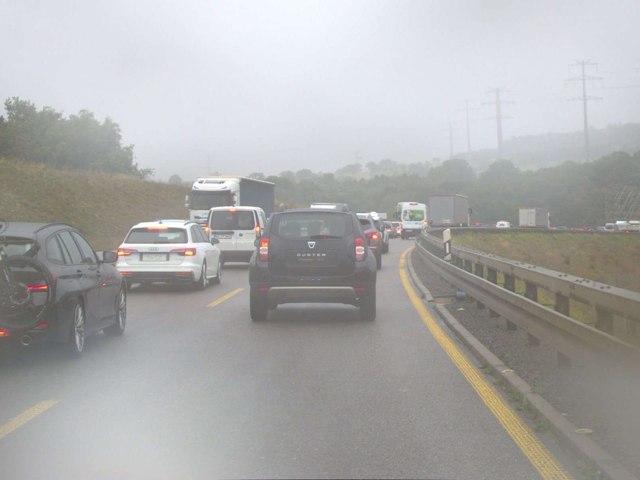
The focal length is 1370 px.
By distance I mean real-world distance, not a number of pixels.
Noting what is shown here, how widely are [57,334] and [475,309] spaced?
30.8 feet

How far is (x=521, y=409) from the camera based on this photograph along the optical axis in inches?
426

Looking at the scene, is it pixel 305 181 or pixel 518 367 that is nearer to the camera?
pixel 518 367

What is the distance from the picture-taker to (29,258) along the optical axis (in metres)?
12.8

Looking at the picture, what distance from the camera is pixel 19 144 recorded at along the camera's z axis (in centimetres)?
1267

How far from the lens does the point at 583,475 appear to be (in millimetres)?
8027

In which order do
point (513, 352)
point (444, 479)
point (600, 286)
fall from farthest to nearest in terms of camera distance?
point (513, 352) → point (600, 286) → point (444, 479)

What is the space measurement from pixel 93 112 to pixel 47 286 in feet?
5.50

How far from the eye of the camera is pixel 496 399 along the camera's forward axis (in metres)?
11.2

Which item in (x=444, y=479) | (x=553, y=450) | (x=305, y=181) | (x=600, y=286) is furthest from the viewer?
(x=305, y=181)

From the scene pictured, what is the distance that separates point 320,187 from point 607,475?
11.4 metres

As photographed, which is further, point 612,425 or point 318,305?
point 318,305

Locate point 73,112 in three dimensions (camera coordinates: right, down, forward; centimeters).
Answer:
(-232, -119, 1291)

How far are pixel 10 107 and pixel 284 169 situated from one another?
6444mm

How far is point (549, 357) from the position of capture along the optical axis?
1341 cm

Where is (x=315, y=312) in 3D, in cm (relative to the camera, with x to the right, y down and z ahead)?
(-7, 98, 1863)

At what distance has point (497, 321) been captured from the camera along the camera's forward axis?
17885 millimetres

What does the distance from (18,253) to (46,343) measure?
871 millimetres

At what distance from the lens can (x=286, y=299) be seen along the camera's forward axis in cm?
1872

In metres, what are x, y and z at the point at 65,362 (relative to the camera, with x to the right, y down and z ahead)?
(-2.38, 1.14, 12.86)

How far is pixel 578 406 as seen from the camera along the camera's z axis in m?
10.3

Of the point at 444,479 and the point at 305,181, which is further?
the point at 305,181

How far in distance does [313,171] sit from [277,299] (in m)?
1.79
